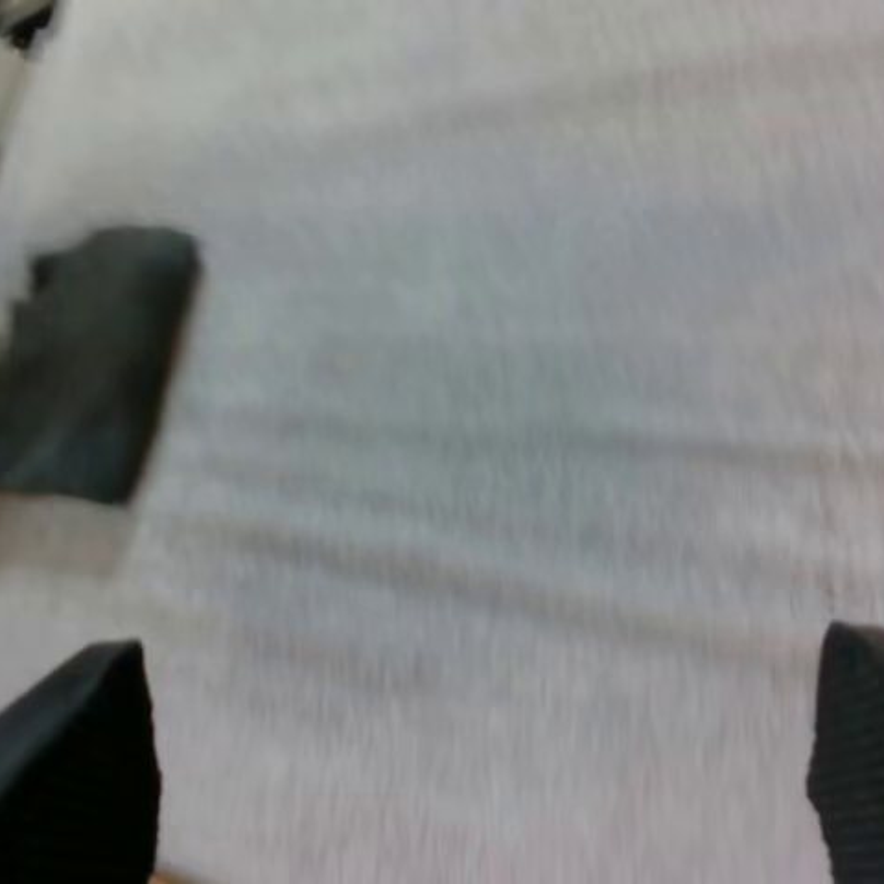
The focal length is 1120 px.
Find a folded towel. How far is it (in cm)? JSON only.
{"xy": [78, 361], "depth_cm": 62.9}
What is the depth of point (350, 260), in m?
0.570
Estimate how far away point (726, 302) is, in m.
0.442
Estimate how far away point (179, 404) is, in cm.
60.2
